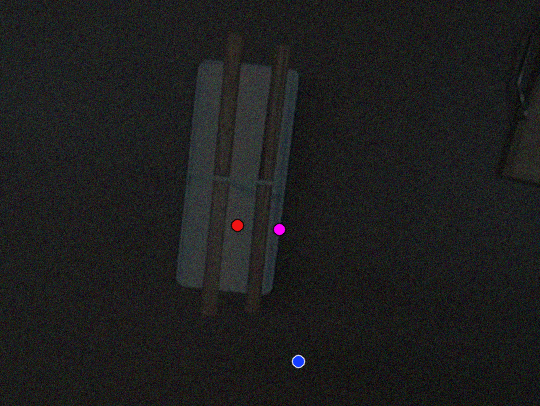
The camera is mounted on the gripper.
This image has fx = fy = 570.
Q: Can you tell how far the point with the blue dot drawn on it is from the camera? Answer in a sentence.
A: It's 24.9 inches away.
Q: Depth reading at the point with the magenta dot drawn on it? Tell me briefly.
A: Somewhere near 24.6 inches.
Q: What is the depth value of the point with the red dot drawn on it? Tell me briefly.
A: Around 21.8 inches.
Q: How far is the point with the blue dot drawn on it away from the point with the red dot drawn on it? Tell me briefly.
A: Best guess: 7.4 inches.
